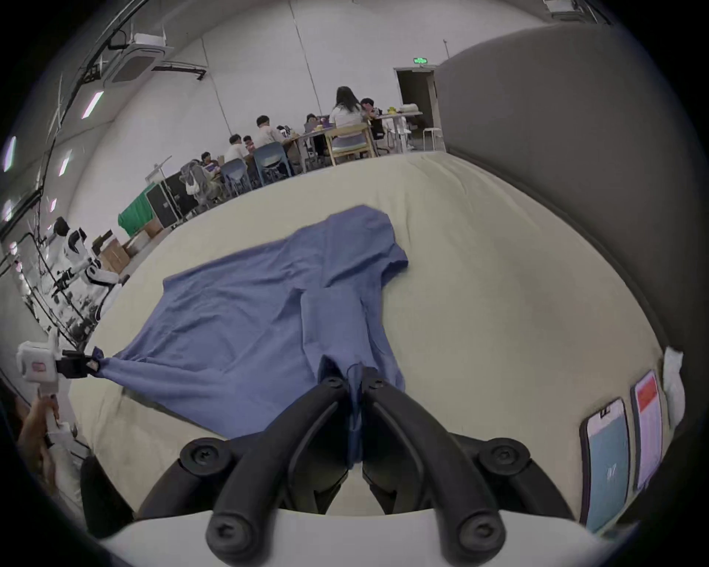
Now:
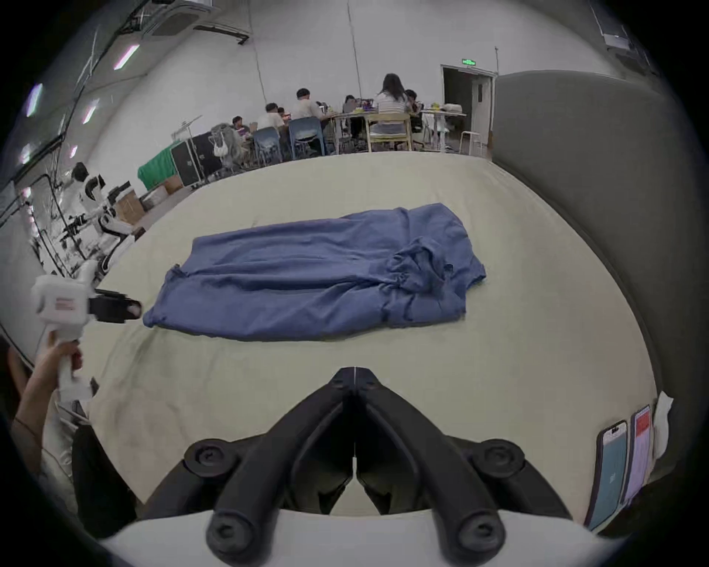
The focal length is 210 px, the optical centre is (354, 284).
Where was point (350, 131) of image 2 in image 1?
[314, 150]
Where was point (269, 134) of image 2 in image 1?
[237, 166]
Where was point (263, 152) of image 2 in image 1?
[234, 184]
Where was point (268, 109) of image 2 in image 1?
[232, 140]
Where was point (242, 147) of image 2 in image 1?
[213, 182]
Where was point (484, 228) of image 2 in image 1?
[422, 217]
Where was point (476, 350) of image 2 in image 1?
[397, 343]
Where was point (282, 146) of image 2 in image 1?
[251, 175]
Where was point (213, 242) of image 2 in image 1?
[178, 279]
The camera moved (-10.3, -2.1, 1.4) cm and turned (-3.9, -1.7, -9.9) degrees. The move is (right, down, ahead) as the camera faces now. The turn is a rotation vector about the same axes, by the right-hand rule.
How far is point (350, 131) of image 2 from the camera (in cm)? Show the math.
In image 1: (314, 150)
Lens distortion: too large to triangulate
Depth by eye: about 331.7 cm
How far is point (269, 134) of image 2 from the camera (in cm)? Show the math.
In image 1: (237, 166)
Lens distortion: too large to triangulate
Depth by eye: about 259.1 cm
